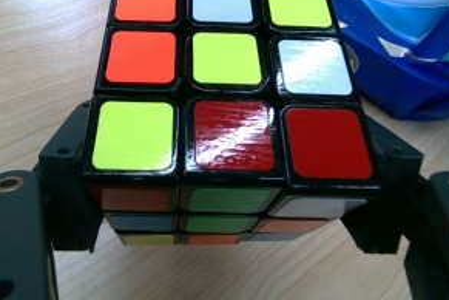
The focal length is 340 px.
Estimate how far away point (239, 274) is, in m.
0.13
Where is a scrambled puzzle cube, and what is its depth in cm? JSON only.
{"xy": [221, 107], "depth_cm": 7.2}
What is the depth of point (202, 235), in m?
0.10
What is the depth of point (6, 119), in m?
0.17
